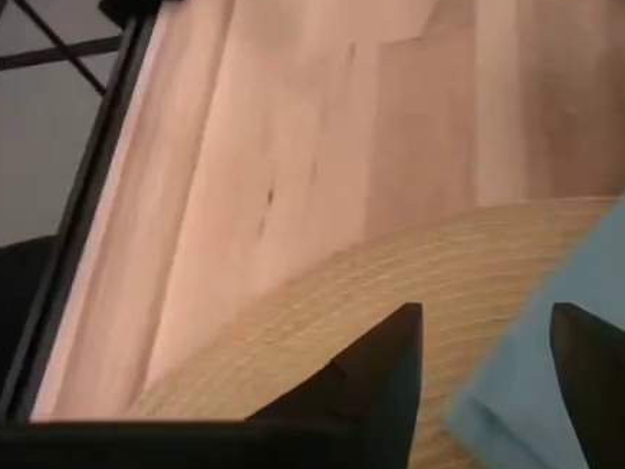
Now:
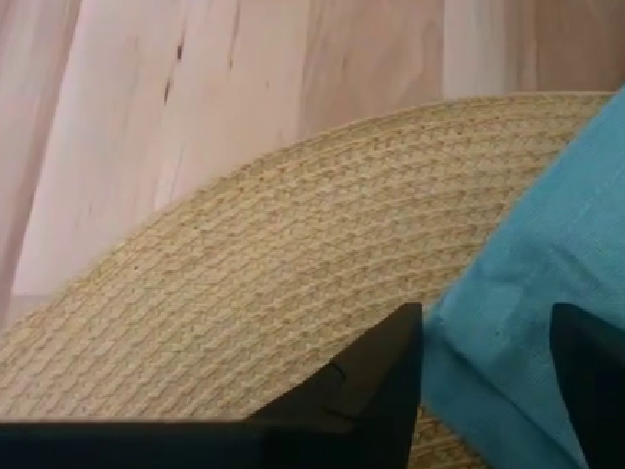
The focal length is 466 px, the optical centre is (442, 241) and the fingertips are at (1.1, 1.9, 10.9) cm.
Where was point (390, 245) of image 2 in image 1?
[435, 320]
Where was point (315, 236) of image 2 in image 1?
[378, 313]
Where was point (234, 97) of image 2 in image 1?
[314, 219]
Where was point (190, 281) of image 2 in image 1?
[284, 349]
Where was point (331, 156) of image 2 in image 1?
[389, 250]
